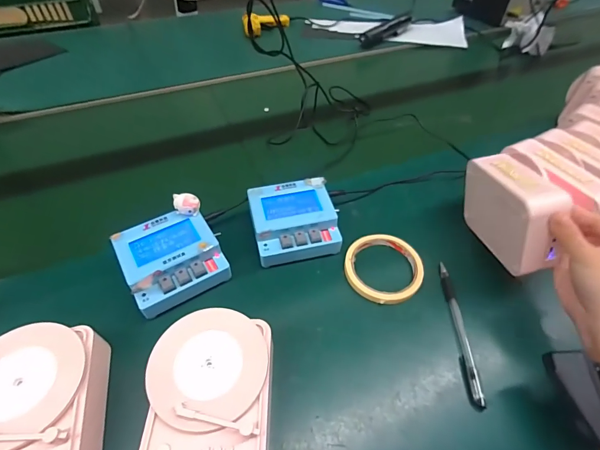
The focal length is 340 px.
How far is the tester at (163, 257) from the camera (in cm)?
38.6
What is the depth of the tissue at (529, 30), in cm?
84.9
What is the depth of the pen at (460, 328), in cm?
36.5
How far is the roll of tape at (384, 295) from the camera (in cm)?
40.9
